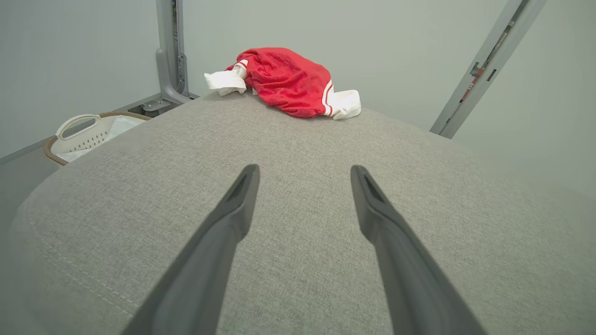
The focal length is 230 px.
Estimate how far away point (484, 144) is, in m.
0.724
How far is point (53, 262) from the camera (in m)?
0.159
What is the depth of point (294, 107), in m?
0.371
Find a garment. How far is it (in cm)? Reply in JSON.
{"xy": [290, 82], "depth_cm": 38.9}
